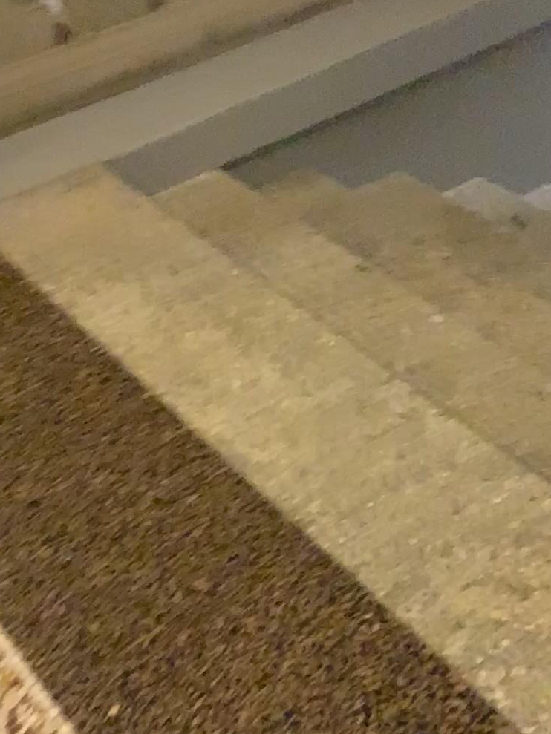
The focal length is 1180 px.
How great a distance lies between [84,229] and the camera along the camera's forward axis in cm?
267

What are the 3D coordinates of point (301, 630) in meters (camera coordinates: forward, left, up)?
(1.70, -0.04, -0.38)

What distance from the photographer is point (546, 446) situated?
7.04ft

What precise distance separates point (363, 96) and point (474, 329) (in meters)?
1.06

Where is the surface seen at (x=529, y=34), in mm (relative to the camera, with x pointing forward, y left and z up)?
(3697, -795, 1037)

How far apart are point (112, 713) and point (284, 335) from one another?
862 millimetres

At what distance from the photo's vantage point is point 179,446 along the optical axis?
2041 millimetres

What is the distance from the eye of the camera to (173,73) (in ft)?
10.6

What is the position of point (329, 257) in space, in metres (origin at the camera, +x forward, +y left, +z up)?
(2.78, -0.13, 0.26)

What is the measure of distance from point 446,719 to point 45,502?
782 mm

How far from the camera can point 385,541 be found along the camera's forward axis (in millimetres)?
1815

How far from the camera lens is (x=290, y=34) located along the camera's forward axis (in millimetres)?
3362

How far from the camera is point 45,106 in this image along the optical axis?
304 cm

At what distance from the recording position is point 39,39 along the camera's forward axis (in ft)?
10.2

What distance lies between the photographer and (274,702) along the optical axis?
5.25 ft
